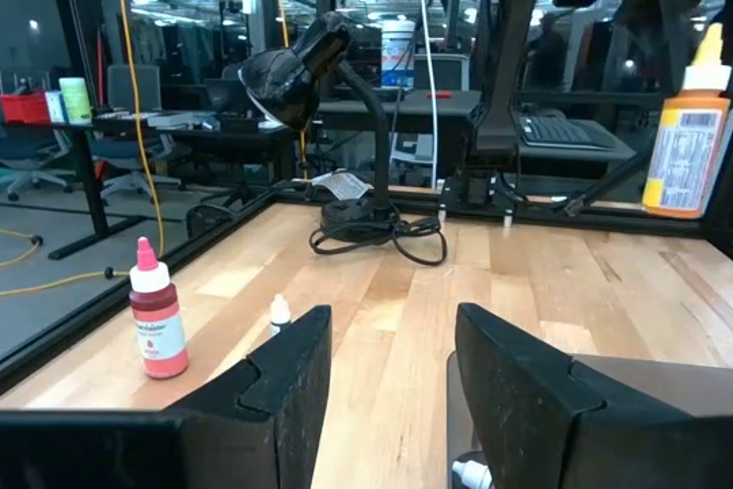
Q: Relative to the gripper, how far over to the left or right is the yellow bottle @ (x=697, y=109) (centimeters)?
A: right: 21.4 cm
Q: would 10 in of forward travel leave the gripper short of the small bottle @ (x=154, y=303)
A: no
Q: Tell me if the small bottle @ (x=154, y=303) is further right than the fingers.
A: no
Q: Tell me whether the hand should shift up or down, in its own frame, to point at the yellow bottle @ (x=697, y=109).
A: up
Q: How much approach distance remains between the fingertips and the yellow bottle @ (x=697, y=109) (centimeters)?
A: around 20.7 cm
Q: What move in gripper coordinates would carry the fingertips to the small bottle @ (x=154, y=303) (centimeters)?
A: left: 16.9 cm / down: 10.0 cm / forward: 20.8 cm
